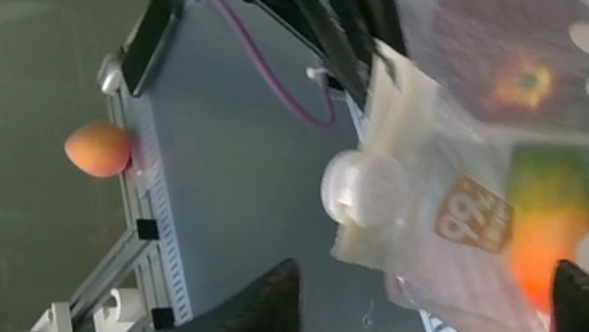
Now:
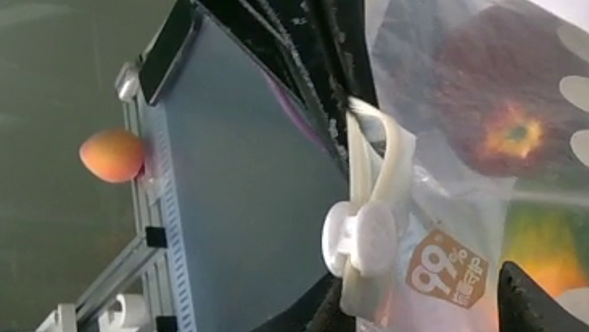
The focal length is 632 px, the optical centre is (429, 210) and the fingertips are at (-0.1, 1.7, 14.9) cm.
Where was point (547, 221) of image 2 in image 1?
[555, 173]
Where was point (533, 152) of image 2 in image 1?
[543, 100]
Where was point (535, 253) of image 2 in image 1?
[539, 200]
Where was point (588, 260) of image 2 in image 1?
out of view
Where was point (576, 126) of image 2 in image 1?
out of view
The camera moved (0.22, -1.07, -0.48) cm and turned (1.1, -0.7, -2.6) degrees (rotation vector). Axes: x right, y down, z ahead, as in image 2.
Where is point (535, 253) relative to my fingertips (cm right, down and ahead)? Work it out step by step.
In image 1: (539, 200)
Lens distortion: small
Corrected for the turn = (539, 200) rotated by (-1.1, 0.7, 2.6) degrees = (547, 217)
Disparity in y = 217 − 253 = -36 px
Pixels from centre = 217 − 210 = 7 px
Depth = (focal length × move down − pixels from centre × move ahead) / disparity = (632 × (-1.07) − 7 × (-0.48)) / (-36) = (-676.24 − (-3.36)) / (-36) = -672.88 / (-36) = 18.7 cm
Right of the camera = (x − centre x) × depth / focal length = (535 − 429) × 18.7 / 632 = 3.1 cm
Down from the camera = (y − centre y) × depth / focal length = (253 − 210) × 18.7 / 632 = 1.3 cm
Offset = (right, down, depth) − fingertips = (3.1, 1.3, 18.7) − (-0.1, 1.7, 14.9) = (3.2, -0.4, 3.8) cm
Would closing now pinch that exact spot? no
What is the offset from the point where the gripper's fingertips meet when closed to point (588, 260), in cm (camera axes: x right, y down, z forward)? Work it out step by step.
In image 1: out of view, so can't triangulate
Estimated depth ≈ 18.4 cm
Right of the camera = (x − centre x) × depth / focal length = (588 − 429) × 18.4 / 632 = 4.6 cm
Down from the camera = (y − centre y) × depth / focal length = (260 − 210) × 18.4 / 632 = 1.5 cm
Offset = (right, down, depth) − fingertips = (4.6, 1.5, 18.4) − (-0.1, 1.7, 14.9) = (4.7, -0.2, 3.5) cm
Would closing now pinch that exact spot? no
